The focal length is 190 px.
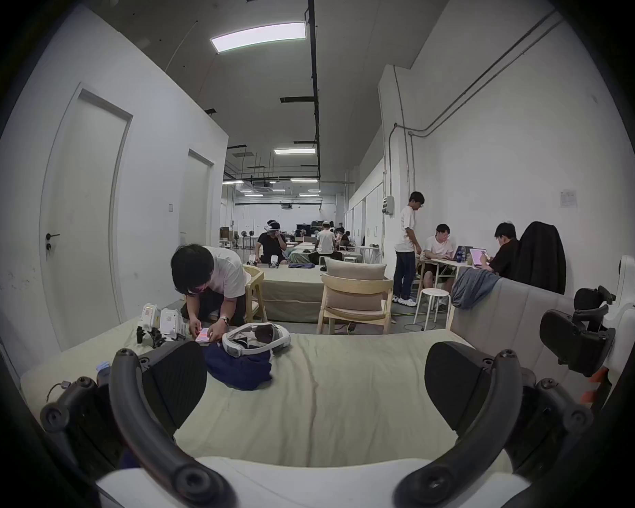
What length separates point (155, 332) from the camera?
64.0 cm

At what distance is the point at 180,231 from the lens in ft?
7.842

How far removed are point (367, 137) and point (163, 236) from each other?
7.845m

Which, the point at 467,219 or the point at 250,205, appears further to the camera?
the point at 250,205

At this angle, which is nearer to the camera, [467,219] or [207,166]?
[467,219]

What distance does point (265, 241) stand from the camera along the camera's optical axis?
3.307 meters

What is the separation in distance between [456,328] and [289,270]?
210.3 centimetres

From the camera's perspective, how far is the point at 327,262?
1357mm

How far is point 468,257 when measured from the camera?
1.755 m

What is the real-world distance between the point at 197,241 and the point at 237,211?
5310 millimetres

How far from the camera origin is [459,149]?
7.285 ft

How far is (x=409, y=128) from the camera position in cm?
319.6

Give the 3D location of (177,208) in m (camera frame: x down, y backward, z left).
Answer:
(-0.649, -2.248, 1.974)

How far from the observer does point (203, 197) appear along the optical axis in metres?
2.956

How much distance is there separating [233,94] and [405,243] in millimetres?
6198

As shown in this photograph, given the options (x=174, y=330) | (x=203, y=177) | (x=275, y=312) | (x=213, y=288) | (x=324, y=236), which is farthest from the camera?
(x=324, y=236)

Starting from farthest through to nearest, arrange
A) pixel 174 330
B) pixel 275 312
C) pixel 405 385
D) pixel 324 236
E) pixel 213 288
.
1. pixel 324 236
2. pixel 275 312
3. pixel 213 288
4. pixel 174 330
5. pixel 405 385

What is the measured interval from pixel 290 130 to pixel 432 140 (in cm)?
573.7

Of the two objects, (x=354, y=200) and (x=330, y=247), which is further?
(x=354, y=200)

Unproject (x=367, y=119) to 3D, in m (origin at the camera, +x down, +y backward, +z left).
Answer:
(-4.752, -5.672, -1.773)

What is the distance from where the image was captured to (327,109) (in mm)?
5297

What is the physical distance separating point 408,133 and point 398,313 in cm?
349.3

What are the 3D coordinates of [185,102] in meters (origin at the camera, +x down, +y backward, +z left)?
(-2.202, -1.814, 1.913)
